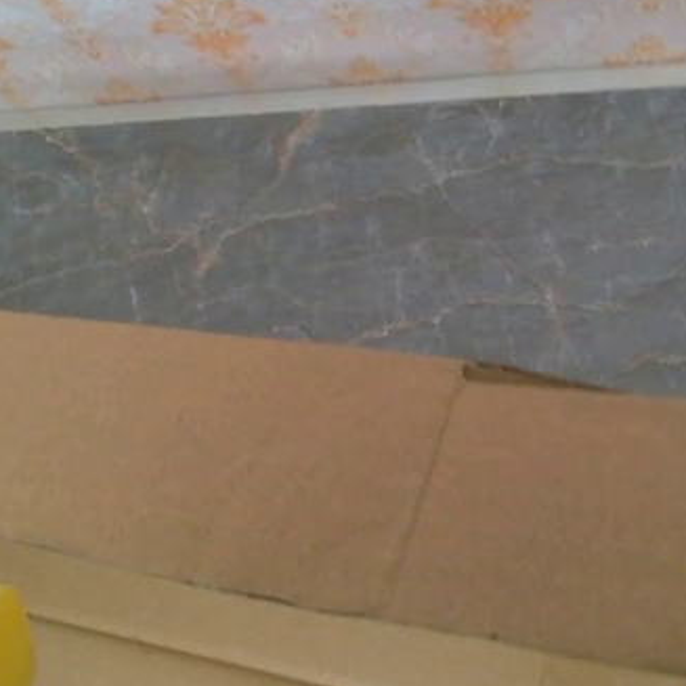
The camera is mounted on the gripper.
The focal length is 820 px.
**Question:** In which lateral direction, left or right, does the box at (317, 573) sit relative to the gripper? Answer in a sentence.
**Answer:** Relative to my fingers, the box at (317, 573) is on my left.

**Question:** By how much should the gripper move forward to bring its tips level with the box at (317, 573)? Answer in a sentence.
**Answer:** The approach depth from the fingertips to the box at (317, 573) is about 2.7 cm.

